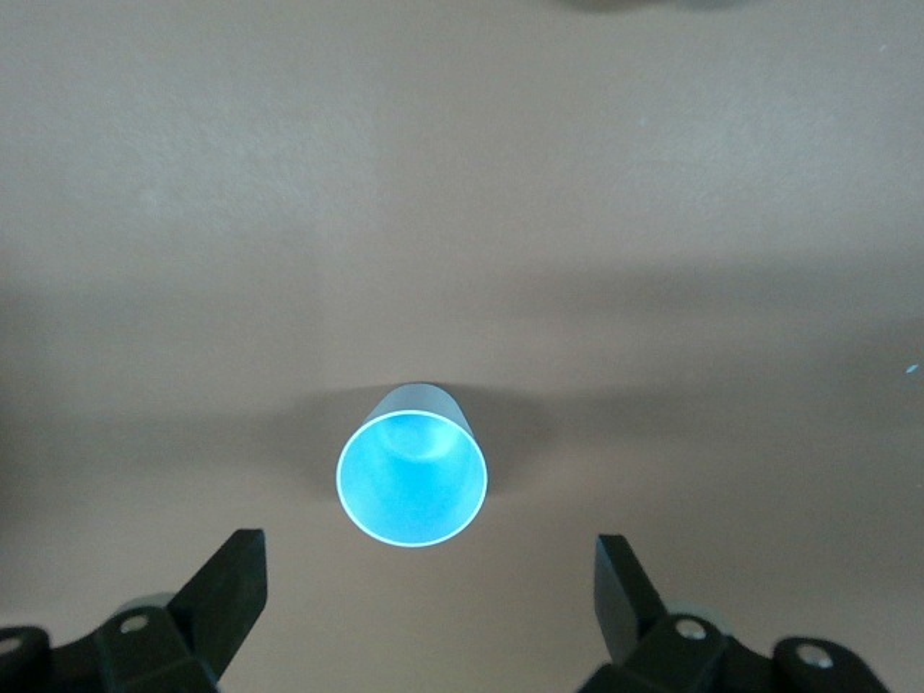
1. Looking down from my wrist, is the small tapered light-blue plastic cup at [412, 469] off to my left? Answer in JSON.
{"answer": true}
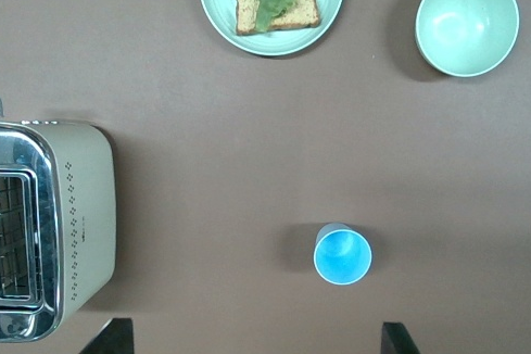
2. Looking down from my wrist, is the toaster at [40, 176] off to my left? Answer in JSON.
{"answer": true}
